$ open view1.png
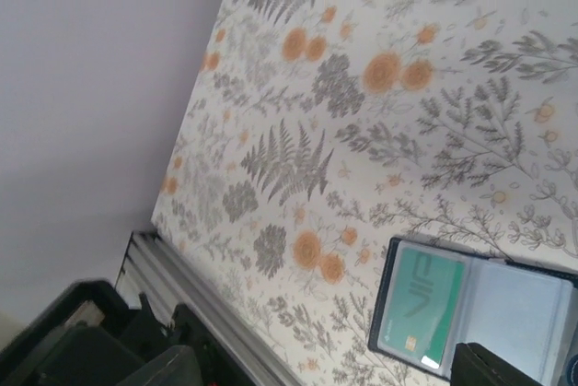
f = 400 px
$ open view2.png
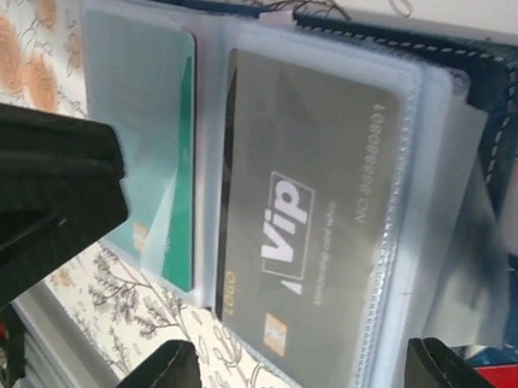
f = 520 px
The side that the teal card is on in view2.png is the left.
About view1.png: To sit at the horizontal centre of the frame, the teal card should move left.
